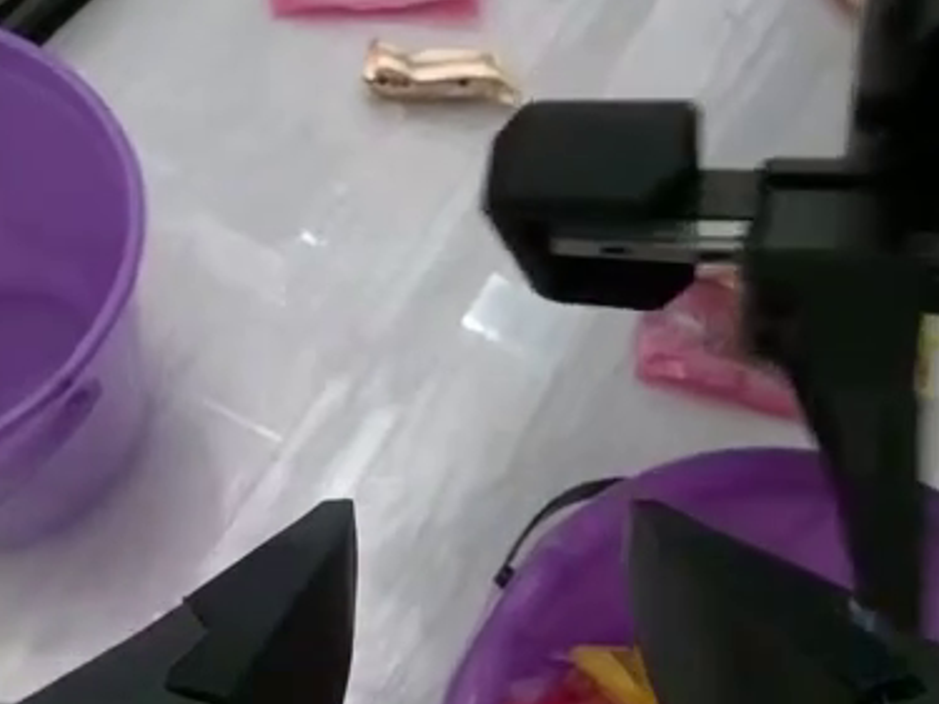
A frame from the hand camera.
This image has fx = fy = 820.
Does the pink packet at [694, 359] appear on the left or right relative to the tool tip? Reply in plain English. I'd say right.
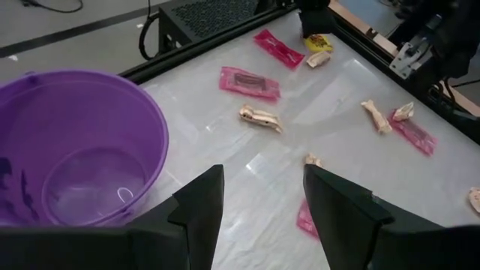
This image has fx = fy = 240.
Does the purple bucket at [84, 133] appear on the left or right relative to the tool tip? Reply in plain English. I'd say left.
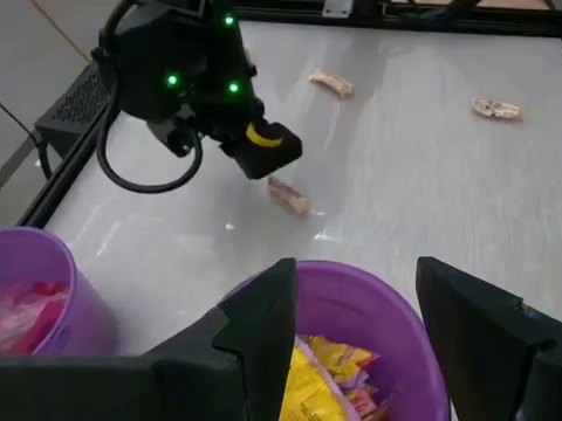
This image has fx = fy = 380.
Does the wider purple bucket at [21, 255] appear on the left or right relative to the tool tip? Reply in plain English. I'd say left.
